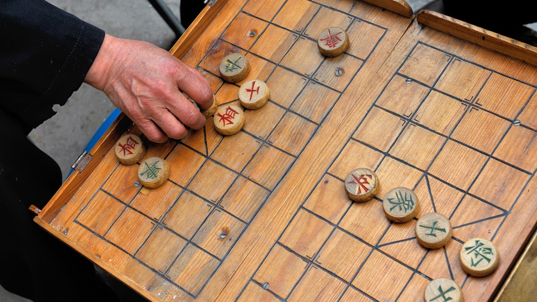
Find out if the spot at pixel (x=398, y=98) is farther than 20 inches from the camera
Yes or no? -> yes
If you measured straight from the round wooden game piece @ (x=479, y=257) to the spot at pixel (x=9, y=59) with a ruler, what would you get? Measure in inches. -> ~23.3 inches
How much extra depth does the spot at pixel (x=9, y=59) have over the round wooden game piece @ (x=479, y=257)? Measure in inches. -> ~5.2 inches
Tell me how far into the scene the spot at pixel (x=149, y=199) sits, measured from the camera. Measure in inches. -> ~35.7 inches
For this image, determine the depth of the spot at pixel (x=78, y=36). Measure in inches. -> ~36.2 inches
